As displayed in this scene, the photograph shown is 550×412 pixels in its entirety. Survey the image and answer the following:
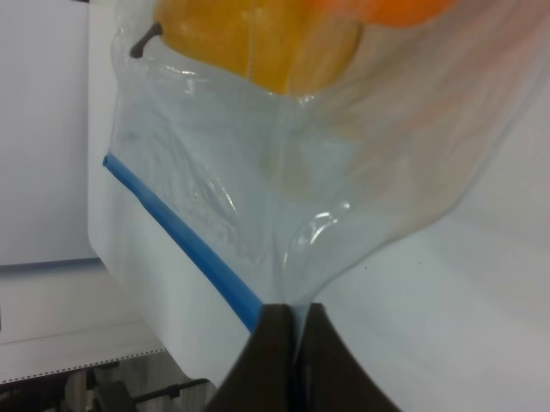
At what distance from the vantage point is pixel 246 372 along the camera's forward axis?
8.7cm

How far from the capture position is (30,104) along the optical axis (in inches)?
27.17

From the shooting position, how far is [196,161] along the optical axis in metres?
0.42

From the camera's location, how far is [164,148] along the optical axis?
1.570ft

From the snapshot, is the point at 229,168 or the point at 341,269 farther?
the point at 229,168

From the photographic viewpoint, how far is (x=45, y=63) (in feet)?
2.24

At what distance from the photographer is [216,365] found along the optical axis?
0.41m

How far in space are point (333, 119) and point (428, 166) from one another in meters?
0.07

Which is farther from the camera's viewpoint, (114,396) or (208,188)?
(114,396)

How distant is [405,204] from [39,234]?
0.66 metres

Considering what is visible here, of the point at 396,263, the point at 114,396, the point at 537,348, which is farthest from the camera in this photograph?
the point at 114,396

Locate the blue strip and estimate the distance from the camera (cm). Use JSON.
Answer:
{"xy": [180, 244], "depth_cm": 45.7}

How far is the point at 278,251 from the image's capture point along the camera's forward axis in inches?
12.85

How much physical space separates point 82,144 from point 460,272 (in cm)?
64.8

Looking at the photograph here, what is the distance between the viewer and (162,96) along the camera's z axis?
47.9 cm

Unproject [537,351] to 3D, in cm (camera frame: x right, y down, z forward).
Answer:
(9.6, 5.1, 18.9)

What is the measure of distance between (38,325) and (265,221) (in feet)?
3.30

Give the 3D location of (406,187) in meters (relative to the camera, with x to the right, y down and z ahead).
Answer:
(0.062, -0.010, 0.239)
